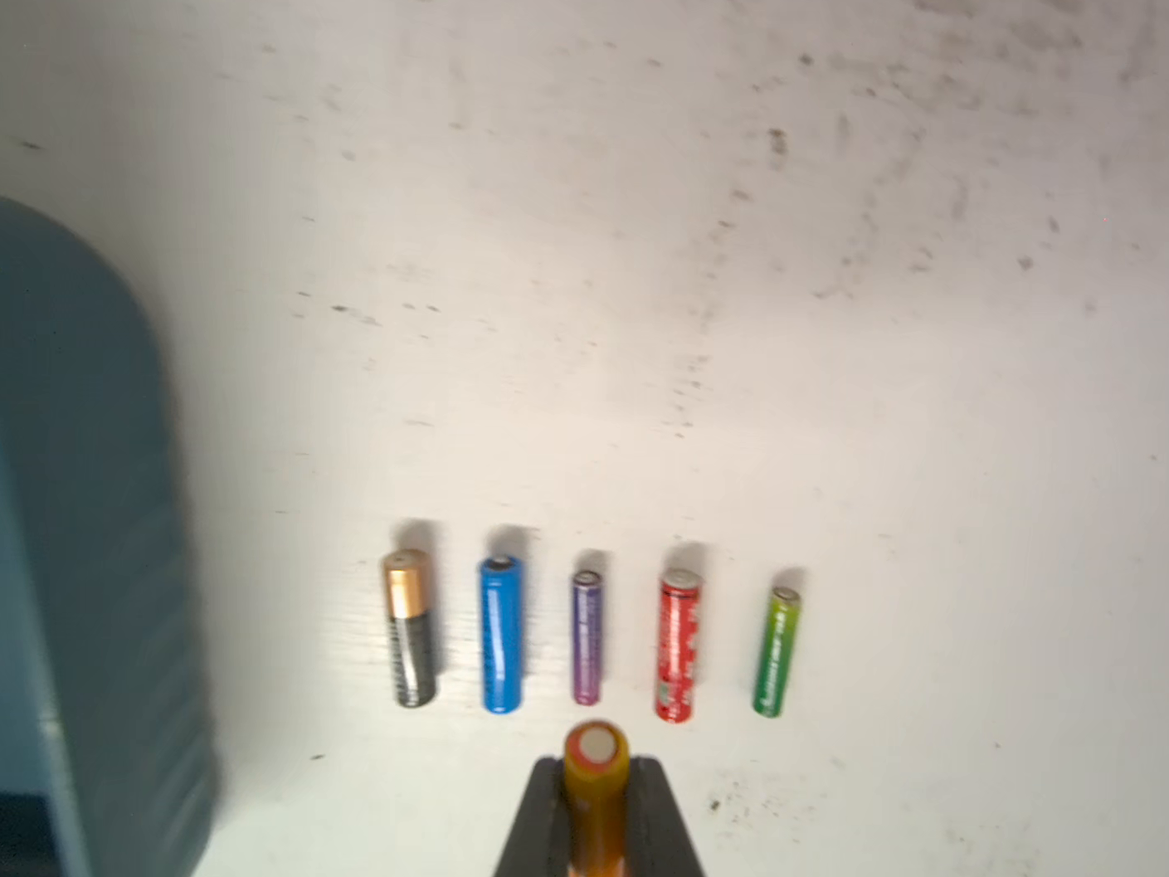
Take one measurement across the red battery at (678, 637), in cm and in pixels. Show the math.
Real size ≈ 5.0 cm
Endpoints: (675, 722), (681, 569)
Size in the image = √((681 − 675)² + (722 − 569)²) = 153 px
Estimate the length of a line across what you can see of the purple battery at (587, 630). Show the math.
Real size ≈ 4.5 cm
Endpoints: (587, 570), (587, 704)
Size in the image = 704 − 570 = 134 px
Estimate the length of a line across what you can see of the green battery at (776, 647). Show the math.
Real size ≈ 4.5 cm
Endpoints: (765, 716), (787, 588)
Size in the image = √((787 − 765)² + (716 − 588)²) = 130 px
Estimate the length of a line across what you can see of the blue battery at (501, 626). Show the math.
Real size ≈ 5.1 cm
Endpoints: (500, 555), (504, 713)
Size in the image = √((504 − 500)² + (713 − 555)²) = 158 px
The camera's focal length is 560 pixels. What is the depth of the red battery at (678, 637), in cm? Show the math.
Distance = focal length × real size / size in the image = 560 × 5.0 / 153 = 18.3 cm
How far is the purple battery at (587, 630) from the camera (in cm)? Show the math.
Distance = focal length × real size / size in the image = 560 × 4.5 / 134 = 18.8 cm
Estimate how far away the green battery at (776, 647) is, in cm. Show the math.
Distance = focal length × real size / size in the image = 560 × 4.5 / 130 = 19.4 cm
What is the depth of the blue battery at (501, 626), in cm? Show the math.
Distance = focal length × real size / size in the image = 560 × 5.1 / 158 = 18.1 cm
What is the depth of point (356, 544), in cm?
18.2
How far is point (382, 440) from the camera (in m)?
0.172
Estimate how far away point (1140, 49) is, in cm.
14.8
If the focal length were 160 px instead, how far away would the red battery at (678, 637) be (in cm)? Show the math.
Distance = focal length × real size / size in the image = 160 × 5.0 / 153 = 5.2 cm
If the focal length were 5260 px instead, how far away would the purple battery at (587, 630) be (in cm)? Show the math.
Distance = focal length × real size / size in the image = 5260 × 4.5 / 134 = 176.6 cm
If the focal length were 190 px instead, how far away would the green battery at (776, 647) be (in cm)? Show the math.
Distance = focal length × real size / size in the image = 190 × 4.5 / 130 = 6.6 cm
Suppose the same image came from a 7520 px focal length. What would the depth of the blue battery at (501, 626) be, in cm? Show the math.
Distance = focal length × real size / size in the image = 7520 × 5.1 / 158 = 242.7 cm
